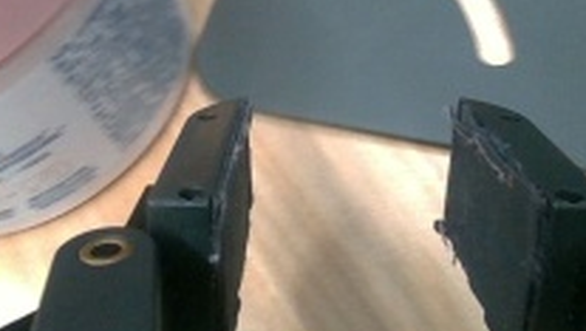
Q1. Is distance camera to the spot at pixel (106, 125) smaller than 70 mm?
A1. no

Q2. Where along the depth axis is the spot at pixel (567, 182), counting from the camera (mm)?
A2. 75 mm

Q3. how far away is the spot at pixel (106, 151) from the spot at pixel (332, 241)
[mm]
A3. 50 mm

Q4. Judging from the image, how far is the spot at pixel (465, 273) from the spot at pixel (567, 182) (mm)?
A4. 44 mm

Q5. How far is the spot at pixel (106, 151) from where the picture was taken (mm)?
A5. 126 mm

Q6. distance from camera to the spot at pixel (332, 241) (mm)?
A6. 129 mm

